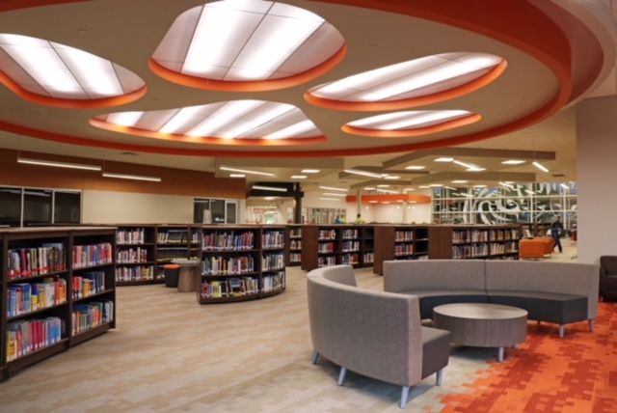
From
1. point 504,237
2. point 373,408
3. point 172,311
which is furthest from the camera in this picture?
point 504,237

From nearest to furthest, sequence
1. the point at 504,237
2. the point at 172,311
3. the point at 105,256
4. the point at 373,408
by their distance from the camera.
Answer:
the point at 373,408 → the point at 105,256 → the point at 172,311 → the point at 504,237

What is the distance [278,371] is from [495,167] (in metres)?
12.9

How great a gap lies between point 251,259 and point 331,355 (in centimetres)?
501

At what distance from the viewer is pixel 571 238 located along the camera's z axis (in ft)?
95.6

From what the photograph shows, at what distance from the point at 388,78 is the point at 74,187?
452 inches

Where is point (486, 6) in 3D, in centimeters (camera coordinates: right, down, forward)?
(163, -184, 433)

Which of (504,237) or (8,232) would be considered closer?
(8,232)

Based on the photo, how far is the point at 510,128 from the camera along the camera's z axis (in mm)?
9406

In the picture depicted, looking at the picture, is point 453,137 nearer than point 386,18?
No

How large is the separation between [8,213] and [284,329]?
10384 millimetres

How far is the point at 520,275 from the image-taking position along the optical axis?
723 cm

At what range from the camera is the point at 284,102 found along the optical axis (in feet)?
25.7

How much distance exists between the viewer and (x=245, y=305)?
28.8 ft

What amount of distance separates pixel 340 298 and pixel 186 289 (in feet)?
21.8

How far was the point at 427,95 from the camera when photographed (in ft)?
25.5

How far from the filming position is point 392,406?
13.2ft

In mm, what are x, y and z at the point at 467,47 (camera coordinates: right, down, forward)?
(1739, -1739, 5176)

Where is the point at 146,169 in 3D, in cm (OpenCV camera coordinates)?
(-556, -127, 1614)

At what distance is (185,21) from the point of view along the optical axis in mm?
5074

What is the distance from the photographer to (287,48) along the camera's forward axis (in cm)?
580

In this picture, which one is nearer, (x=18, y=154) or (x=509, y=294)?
(x=509, y=294)

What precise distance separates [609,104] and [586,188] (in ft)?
5.40
